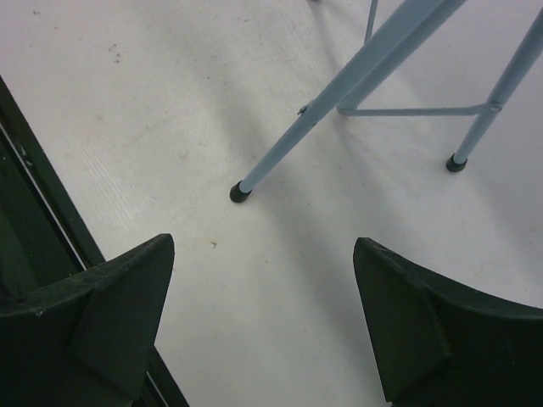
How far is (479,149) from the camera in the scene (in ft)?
1.34

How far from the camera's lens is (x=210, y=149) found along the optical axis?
0.37 m

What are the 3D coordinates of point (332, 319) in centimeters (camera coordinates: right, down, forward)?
(7.0, 13.1, 37.2)

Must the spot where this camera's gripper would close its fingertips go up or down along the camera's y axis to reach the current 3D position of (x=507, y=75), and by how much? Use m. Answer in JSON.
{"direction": "up", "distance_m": 0.107}

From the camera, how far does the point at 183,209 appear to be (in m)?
0.36

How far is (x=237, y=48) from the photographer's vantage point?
1.264 ft

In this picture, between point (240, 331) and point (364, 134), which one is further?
point (364, 134)

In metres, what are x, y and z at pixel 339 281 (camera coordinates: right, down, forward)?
(0.079, 0.089, 0.377)

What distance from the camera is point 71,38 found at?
1.201ft

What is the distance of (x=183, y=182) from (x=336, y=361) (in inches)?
10.26

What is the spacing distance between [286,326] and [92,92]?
33.3cm

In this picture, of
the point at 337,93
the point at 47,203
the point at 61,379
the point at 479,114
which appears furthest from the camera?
the point at 47,203

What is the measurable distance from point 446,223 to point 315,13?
0.30m

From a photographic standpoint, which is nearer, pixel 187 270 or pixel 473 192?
pixel 187 270

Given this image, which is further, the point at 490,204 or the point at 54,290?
the point at 490,204

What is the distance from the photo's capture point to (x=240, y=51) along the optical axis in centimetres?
38.5

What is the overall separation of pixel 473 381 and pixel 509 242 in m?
0.42

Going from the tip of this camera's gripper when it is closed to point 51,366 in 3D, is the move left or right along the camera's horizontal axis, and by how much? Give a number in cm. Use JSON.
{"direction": "left", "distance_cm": 4.0}

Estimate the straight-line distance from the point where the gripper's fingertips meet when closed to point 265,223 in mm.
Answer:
224

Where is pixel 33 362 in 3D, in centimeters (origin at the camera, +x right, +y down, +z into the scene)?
(-4.3, 2.9, 6.0)

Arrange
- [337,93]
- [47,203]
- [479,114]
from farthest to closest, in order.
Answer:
[47,203]
[479,114]
[337,93]

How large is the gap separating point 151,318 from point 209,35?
35.4 centimetres

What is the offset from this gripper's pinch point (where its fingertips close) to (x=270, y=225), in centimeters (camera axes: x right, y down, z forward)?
(0.3, 0.7, 22.4)

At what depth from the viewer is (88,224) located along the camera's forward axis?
1.158ft

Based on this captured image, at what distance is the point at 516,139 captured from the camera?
0.41m

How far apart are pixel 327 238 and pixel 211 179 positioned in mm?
146

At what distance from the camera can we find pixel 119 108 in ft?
1.20
